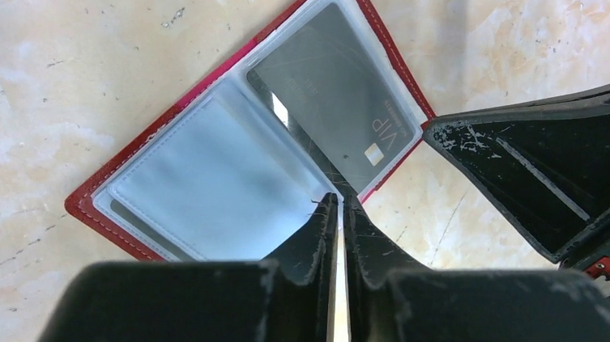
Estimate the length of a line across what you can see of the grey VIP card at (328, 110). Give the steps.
Actual size ≈ 5.5 cm
Endpoints: (296, 138), (378, 69)
Size in pixels = sqrt((378 - 296)^2 + (138 - 69)^2) = 107 px
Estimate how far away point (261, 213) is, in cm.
16.4
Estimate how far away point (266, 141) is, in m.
0.158
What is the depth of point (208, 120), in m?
0.145
